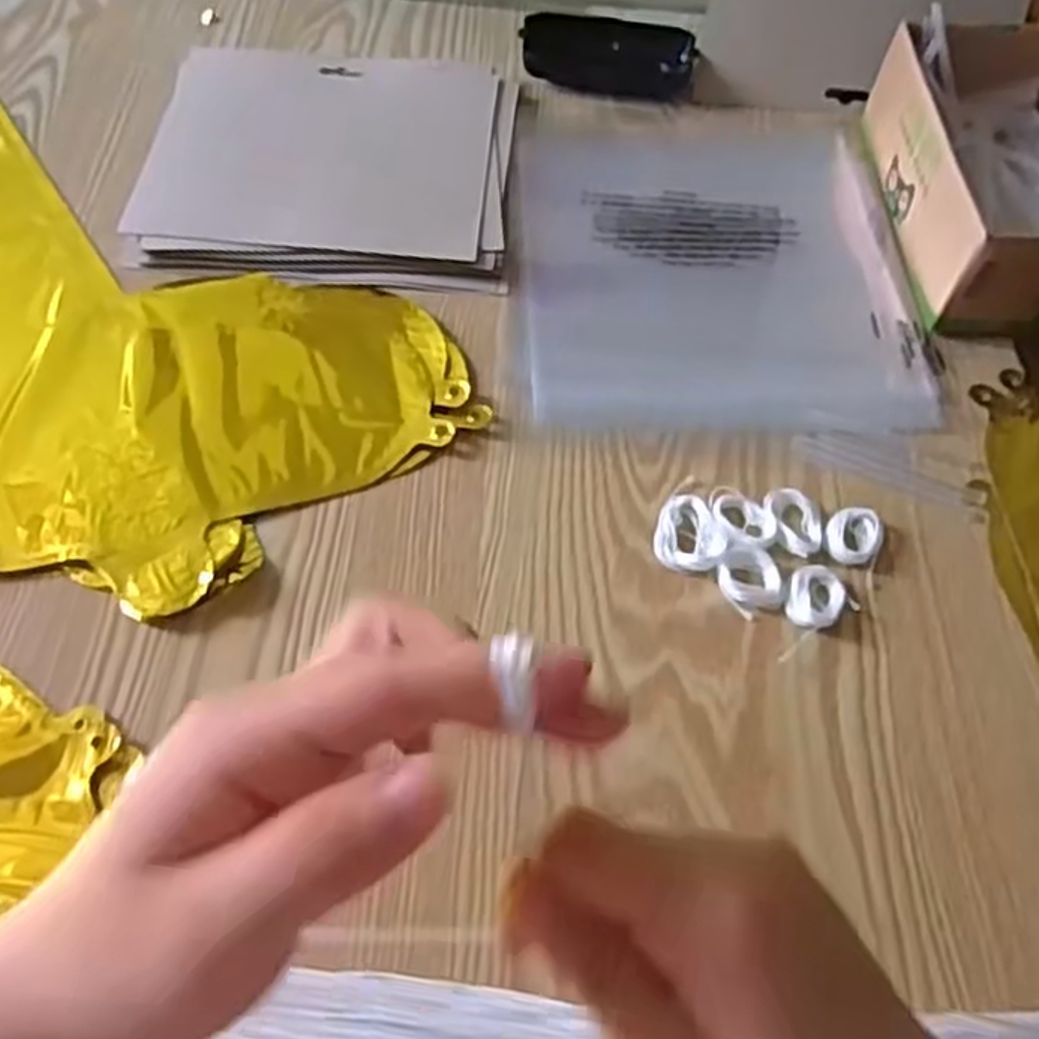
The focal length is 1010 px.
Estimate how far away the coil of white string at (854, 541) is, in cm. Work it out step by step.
Endpoints: (854, 506), (854, 567)
Actual span ≈ 2.7 cm
Span in the image = 567 − 506 = 61 px
Distance from the camera = focal length × actual span ÷ span in the image = 1010 × 2.7 ÷ 61 = 44.7 cm
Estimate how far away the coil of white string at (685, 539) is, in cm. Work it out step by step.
Endpoints: (690, 493), (690, 574)
Actual span ≈ 3.6 cm
Span in the image = 574 − 493 = 81 px
Distance from the camera = focal length × actual span ÷ span in the image = 1010 × 3.6 ÷ 81 = 44.9 cm
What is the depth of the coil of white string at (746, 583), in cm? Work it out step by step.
Endpoints: (749, 546), (749, 613)
Actual span ≈ 2.9 cm
Span in the image = 613 − 546 = 67 px
Distance from the camera = focal length × actual span ÷ span in the image = 1010 × 2.9 ÷ 67 = 43.7 cm
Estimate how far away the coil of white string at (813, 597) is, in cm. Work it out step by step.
Endpoints: (816, 564), (816, 631)
Actual span ≈ 2.9 cm
Span in the image = 631 − 564 = 67 px
Distance from the camera = focal length × actual span ÷ span in the image = 1010 × 2.9 ÷ 67 = 43.7 cm
